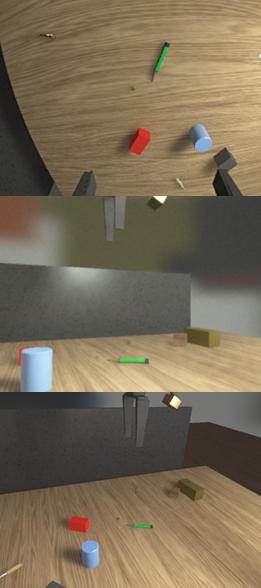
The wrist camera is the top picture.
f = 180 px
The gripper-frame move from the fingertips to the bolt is 19.6 cm left, 9.3 cm up and 25.8 cm forward.
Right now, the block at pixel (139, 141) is 27.6 cm from the gripper tips.
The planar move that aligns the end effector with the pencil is 2.7 cm right and 3.3 cm up.
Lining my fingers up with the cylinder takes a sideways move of 11.6 cm right.
